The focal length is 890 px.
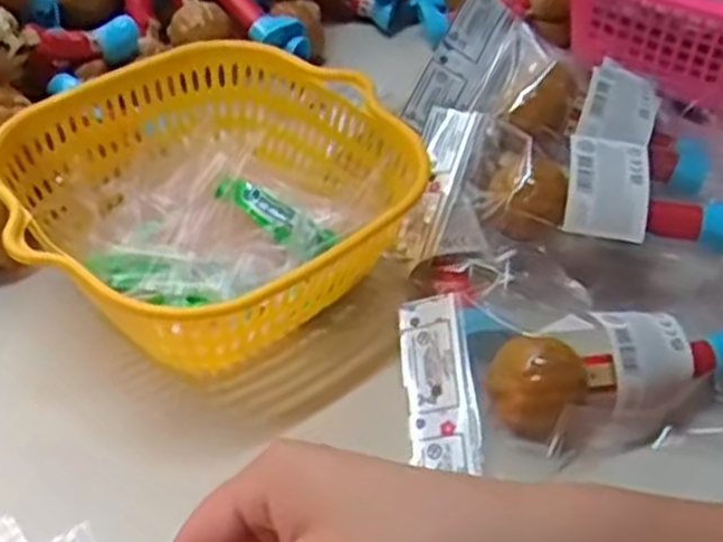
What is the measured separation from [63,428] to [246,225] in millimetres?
148

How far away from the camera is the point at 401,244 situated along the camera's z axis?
47.9 centimetres

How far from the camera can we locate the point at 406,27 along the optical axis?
2.341 feet

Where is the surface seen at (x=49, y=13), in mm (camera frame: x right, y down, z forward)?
(-208, -172, 580)

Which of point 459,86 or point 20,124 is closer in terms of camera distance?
point 20,124

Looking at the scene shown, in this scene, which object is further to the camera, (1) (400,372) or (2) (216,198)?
(2) (216,198)

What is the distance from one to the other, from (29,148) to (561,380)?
0.304 metres

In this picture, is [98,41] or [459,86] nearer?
[459,86]

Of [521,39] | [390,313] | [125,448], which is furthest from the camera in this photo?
[521,39]

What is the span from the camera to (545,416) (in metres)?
0.409

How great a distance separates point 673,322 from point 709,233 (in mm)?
67

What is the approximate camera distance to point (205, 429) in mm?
428

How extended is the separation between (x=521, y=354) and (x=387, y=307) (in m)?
0.096

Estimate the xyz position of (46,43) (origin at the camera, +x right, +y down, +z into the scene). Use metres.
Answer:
(-0.196, -0.142, 0.541)

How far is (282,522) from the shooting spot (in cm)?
29.8

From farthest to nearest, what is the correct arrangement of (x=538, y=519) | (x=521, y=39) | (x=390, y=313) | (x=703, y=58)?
(x=703, y=58) → (x=521, y=39) → (x=390, y=313) → (x=538, y=519)

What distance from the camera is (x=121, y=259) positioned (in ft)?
1.545

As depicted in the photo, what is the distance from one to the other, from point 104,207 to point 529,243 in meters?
0.242

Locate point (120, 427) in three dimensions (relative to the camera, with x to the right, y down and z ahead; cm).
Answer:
(-11.9, 7.7, 43.1)

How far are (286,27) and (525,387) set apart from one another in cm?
33.5

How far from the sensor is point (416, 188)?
16.93 inches

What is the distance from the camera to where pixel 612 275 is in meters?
0.488

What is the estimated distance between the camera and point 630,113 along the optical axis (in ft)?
1.662
